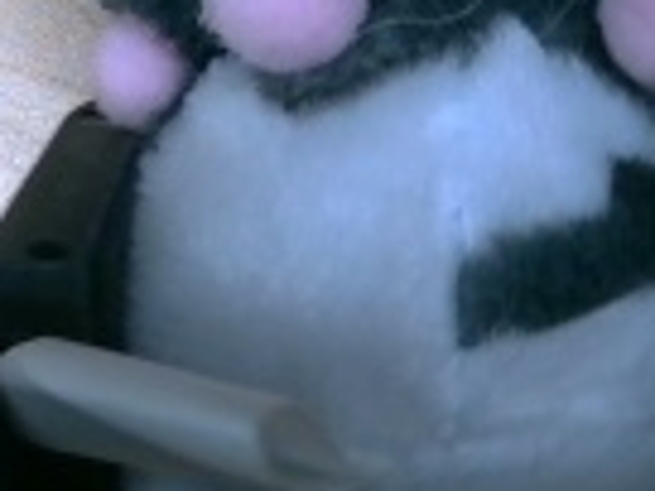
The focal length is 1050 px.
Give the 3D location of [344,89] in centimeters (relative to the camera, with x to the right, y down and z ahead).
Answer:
(0.1, -1.2, 7.6)

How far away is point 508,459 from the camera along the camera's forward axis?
76mm

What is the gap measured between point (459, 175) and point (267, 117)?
1.5 cm

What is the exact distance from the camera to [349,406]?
0.246 feet

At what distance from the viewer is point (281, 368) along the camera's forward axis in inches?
3.00

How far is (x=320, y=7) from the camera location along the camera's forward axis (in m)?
0.072

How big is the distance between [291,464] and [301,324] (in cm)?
1.1

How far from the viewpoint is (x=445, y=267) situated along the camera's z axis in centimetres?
7.4

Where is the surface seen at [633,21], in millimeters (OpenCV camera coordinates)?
(22, -16, 73)

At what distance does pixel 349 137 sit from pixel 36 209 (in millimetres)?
25

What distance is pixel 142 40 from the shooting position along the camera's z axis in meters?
0.083

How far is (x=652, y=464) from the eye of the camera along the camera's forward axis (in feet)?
0.262

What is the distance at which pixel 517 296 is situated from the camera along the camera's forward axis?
7.4 cm

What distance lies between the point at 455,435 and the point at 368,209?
17 millimetres

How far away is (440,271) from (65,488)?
0.033m

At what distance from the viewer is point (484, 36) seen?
74 millimetres

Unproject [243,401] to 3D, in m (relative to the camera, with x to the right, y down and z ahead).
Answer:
(-0.005, 0.010, 0.068)
